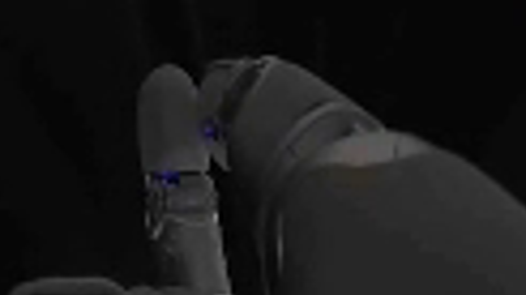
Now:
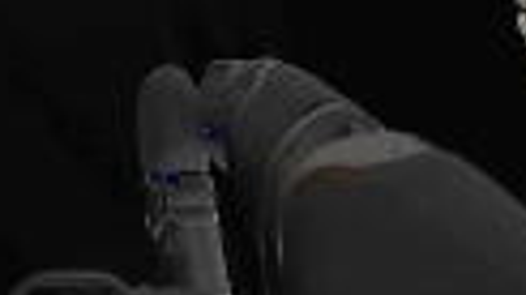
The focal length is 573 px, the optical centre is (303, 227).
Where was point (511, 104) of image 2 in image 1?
[471, 60]
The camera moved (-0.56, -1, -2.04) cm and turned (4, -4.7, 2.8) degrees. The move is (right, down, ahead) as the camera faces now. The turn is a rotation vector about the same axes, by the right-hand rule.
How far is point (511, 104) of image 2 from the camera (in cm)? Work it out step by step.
Match in image 1: (471, 60)
Lens distortion: too large to triangulate
Depth by eye ≈ 102.9 cm
